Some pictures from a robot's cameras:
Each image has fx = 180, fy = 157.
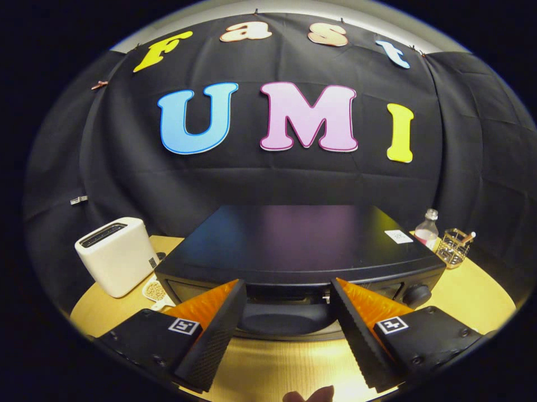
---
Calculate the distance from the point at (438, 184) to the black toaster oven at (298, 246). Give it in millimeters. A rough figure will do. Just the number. 942
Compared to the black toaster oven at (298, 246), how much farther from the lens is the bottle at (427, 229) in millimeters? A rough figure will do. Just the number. 81
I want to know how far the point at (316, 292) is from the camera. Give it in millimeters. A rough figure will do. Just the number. 138
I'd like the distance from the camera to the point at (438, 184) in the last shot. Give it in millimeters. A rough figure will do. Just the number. 635
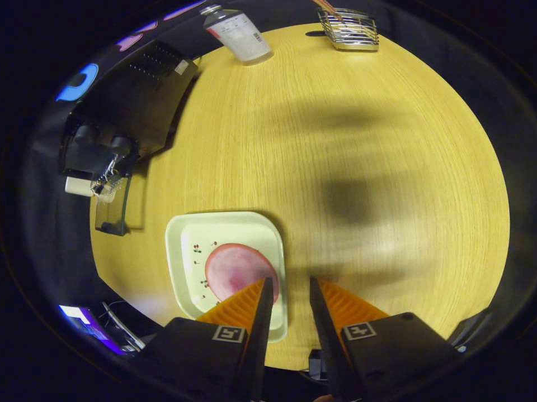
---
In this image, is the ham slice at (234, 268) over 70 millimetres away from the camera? Yep.
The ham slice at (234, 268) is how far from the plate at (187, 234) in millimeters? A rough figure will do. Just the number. 81
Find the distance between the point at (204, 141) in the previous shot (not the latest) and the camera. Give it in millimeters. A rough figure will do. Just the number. 593
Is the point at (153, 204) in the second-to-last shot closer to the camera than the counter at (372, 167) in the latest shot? Nope.
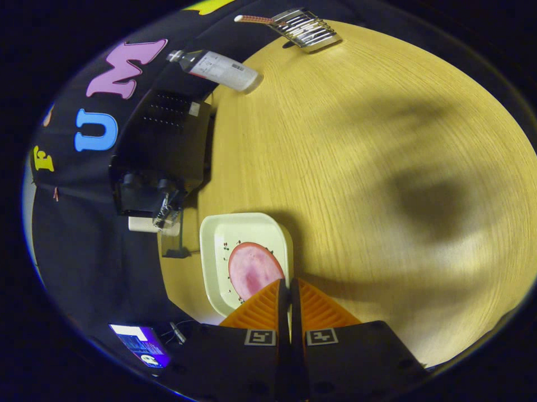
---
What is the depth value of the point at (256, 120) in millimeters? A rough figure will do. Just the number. 264
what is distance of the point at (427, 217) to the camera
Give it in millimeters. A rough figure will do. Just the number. 97
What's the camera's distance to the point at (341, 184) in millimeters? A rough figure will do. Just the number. 153
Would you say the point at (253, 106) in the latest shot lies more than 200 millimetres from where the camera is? Yep.
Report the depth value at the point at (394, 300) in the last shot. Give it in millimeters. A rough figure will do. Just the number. 102
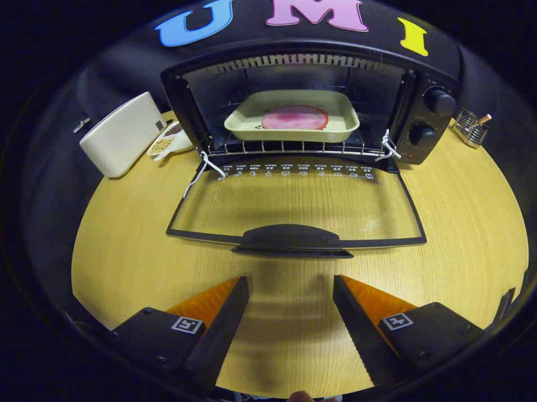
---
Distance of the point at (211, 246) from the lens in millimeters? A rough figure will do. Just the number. 196
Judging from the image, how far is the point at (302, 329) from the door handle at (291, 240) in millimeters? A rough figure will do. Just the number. 104
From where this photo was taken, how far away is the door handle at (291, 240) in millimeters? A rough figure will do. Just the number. 176
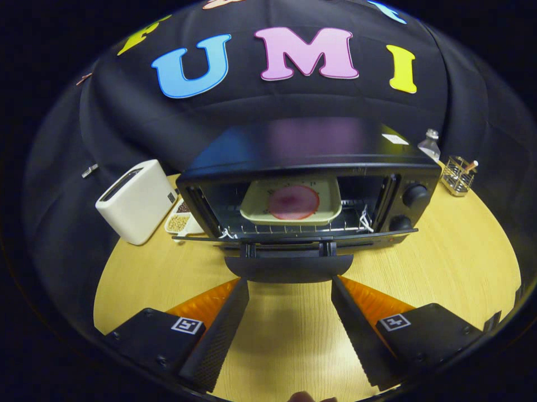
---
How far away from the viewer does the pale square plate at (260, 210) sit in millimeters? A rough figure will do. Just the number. 278
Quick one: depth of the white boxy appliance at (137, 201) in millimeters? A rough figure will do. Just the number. 330
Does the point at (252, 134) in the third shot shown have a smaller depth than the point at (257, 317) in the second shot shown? Nope.
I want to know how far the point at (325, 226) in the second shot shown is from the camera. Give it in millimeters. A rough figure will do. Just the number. 149
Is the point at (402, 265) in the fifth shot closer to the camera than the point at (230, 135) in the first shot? Yep.
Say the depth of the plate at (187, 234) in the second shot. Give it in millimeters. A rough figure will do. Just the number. 204
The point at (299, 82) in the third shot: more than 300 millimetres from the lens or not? Nope.
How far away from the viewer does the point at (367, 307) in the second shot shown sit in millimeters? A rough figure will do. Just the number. 79
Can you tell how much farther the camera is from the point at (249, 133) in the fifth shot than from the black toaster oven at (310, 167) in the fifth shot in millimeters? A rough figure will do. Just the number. 117
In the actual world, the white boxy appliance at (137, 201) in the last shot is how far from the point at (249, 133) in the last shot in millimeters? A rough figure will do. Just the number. 291
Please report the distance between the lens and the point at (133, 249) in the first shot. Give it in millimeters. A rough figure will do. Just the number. 342
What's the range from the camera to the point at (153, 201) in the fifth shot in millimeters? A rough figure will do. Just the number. 375
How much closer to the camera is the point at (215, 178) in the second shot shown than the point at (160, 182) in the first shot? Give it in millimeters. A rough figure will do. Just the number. 422
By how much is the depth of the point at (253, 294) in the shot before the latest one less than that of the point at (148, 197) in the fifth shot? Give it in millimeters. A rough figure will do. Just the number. 201
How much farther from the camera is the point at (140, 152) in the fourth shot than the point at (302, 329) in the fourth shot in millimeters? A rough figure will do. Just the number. 193
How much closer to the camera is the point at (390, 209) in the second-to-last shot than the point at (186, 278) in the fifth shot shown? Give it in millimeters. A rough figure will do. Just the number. 88
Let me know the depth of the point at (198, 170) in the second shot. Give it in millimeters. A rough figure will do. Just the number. 216
